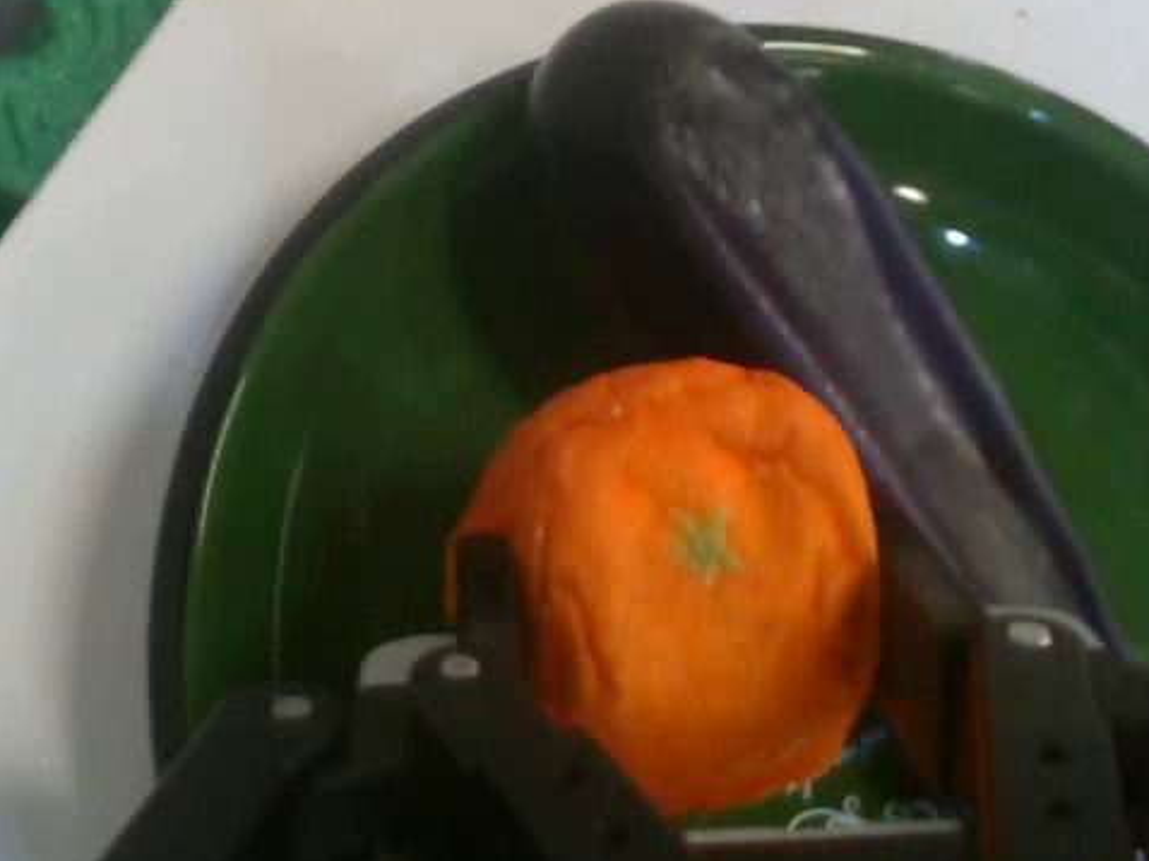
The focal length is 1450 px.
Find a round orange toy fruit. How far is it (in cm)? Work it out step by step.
Position in the image: (683, 511)
Endpoints: (582, 383), (814, 773)
Apparent span = √((814 - 582)² + (773 - 383)²) = 454 px
Physical span ≈ 5.4 cm
Depth = focal length · physical span / apparent span = 1450 · 5.4 / 454 = 17.2 cm
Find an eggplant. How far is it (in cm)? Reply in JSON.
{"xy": [731, 222], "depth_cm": 22.6}
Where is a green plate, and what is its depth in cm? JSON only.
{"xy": [409, 318], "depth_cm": 25.5}
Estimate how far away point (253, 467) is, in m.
0.225
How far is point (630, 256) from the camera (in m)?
0.234
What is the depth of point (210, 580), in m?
0.213
